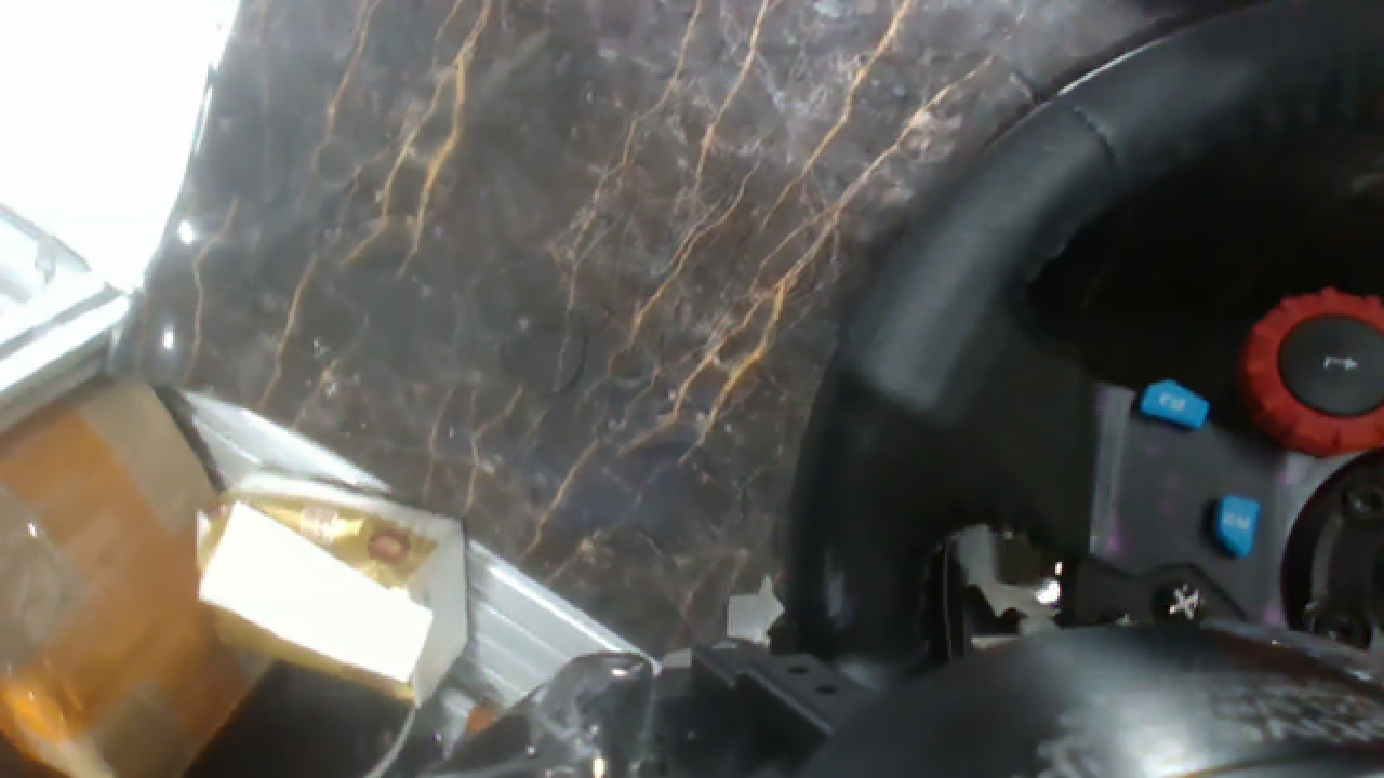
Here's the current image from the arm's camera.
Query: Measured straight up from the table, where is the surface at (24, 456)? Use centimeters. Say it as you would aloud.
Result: Eight centimetres.
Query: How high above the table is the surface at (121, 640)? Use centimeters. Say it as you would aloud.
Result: Nine centimetres.
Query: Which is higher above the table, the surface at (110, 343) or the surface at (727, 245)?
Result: The surface at (110, 343).
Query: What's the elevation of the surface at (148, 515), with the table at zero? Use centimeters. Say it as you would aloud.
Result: Four centimetres.
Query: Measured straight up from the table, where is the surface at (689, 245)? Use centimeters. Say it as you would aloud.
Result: Zero centimetres.
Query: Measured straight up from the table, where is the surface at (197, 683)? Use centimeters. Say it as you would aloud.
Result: Six centimetres.
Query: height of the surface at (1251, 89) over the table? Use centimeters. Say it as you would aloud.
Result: Ten centimetres.
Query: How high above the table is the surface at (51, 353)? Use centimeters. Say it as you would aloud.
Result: Six centimetres.
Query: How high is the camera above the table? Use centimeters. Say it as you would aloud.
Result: Thirty-four centimetres.
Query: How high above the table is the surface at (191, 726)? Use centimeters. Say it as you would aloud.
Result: Eight centimetres.
